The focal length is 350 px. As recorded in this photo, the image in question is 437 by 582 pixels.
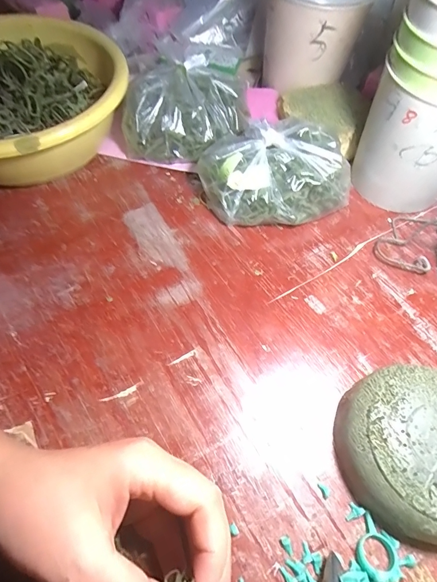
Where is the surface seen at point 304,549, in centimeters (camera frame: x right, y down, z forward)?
(5.3, 16.1, 21.8)

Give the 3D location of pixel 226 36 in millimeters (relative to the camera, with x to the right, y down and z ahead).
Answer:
(10, -341, 468)

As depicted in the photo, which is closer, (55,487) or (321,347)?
(55,487)

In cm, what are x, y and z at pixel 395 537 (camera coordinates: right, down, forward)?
(11.2, 15.5, 22.1)

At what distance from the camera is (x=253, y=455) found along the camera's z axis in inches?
9.69

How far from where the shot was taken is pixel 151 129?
1.203 ft

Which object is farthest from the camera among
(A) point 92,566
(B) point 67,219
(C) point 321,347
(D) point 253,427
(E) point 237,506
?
(B) point 67,219

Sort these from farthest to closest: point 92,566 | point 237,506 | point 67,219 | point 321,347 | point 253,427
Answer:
point 67,219
point 321,347
point 253,427
point 237,506
point 92,566

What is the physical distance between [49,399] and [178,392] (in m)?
0.095

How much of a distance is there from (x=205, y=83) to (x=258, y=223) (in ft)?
0.529

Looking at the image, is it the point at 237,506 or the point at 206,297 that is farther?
the point at 206,297

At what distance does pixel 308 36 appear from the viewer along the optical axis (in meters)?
0.368

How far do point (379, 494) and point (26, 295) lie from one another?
12.05 inches

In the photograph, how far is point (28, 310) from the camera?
0.967 ft

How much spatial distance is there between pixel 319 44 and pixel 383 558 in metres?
0.455

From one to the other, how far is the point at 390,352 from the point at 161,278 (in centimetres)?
20.5

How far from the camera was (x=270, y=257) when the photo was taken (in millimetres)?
336

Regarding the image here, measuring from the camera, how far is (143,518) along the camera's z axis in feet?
0.689

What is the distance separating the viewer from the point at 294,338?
291 mm

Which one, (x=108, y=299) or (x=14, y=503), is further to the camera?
(x=108, y=299)

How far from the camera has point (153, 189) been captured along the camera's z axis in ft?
1.221

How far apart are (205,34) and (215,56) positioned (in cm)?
3.0

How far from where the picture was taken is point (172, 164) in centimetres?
38.2
